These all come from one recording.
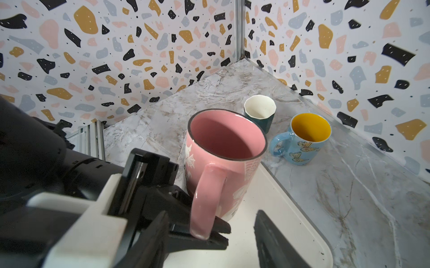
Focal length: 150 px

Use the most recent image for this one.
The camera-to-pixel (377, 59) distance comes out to 351 mm.
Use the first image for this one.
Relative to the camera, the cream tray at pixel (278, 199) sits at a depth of 376 mm.
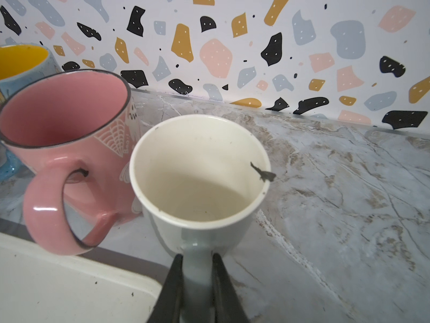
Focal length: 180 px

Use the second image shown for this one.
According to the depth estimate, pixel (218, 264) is 84 mm from the camera.
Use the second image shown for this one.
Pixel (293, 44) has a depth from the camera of 289 mm.
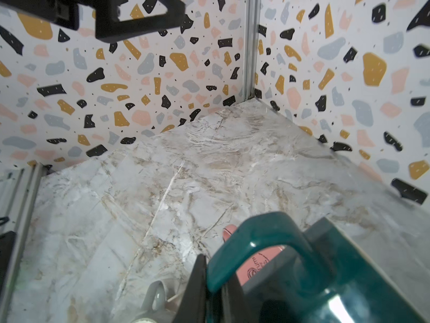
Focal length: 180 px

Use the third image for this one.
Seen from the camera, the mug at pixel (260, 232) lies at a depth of 66 mm.
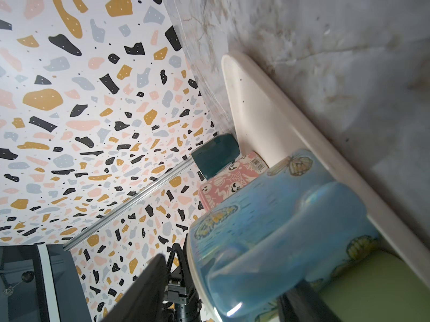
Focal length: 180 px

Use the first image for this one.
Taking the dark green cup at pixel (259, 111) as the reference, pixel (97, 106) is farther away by 164 mm.
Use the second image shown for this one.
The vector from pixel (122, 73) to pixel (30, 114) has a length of 282 mm.
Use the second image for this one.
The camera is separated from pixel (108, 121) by 106 mm.
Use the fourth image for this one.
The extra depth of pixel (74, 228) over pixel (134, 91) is 383 mm.
